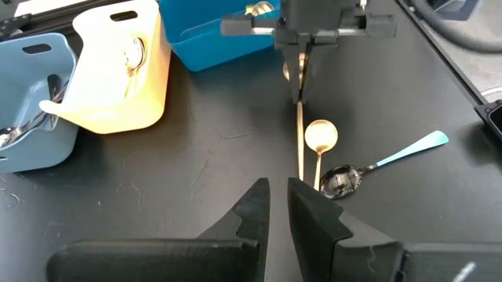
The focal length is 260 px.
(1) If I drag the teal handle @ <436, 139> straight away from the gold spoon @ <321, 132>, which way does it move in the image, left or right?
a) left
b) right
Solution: b) right
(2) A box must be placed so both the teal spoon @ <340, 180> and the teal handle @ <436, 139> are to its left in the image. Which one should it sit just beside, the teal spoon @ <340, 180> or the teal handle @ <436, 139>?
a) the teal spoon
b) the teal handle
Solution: b) the teal handle
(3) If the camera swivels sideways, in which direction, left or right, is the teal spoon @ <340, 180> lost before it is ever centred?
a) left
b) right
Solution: a) left
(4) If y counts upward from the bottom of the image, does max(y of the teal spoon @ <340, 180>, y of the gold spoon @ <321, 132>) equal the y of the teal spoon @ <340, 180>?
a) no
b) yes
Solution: a) no
